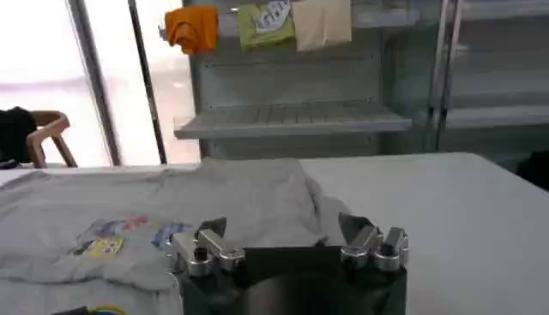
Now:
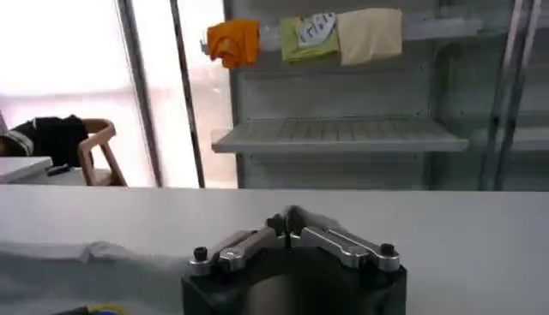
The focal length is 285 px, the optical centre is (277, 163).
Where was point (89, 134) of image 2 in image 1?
[39, 127]
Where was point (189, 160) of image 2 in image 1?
[151, 151]
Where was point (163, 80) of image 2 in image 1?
[120, 72]
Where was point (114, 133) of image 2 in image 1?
[68, 125]
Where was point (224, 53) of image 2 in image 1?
[183, 38]
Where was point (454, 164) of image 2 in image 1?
[401, 144]
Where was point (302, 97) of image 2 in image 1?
[262, 84]
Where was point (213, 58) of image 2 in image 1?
[172, 44]
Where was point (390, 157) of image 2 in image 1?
[347, 140]
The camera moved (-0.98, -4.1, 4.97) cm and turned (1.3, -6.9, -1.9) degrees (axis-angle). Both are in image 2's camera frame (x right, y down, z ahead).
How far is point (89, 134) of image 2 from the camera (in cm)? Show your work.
Same point in image 1: (39, 127)
Lens distortion: small
With the camera's turn undone = (39, 127) rotated by (-1.3, 6.9, 1.9) degrees = (94, 130)
Parallax in x = 94 − 89 = 5 px, too small to triangulate
Depth ≈ 176.3 cm
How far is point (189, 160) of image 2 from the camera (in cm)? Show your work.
Same point in image 1: (151, 151)
Lens distortion: small
With the camera's turn undone = (151, 151) rotated by (-1.3, 6.9, 1.9) degrees = (191, 154)
Parallax in y = 154 − 160 = -6 px, too small to triangulate
Depth ≈ 184.7 cm
